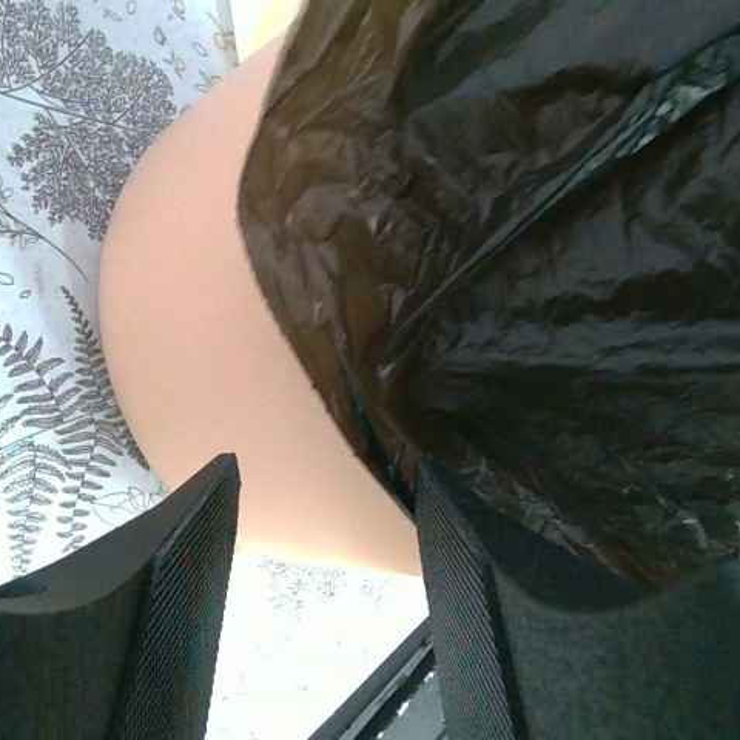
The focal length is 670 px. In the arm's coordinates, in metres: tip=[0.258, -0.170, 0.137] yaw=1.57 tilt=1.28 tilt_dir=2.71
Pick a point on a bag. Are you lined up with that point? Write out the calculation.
Bag: pixel (614, 211)
Spot straight below the gripper: (328, 460)
Gap right in the picture ≈ -0.014 m (measured in the arm's xy plane; from this camera angle, the point appears right of the landing spot)
Gap up in the picture ≈ 0.037 m
Picture right, in the arm's axes = (cos(yaw), sin(yaw)) = (cos(1.57), sin(1.57)) = (0.001, 1.000)
Picture up, in the arm's axes = (-sin(yaw), cos(yaw)) = (-1.000, 0.001)
Move = gap right × picture right + gap up × picture up = -0.014 × (0.001, 1.000) + 0.037 × (-1.000, 0.001) = (-0.037, -0.014) m
New position = tip + move = (0.258, -0.170) + (-0.037, -0.014) = (0.221, -0.184) m
Length of the move = √((-0.037)² + (-0.014)²) = 0.040 m
Lined up (within 0.02 m)? 0.040 ≥ 0.02, so no
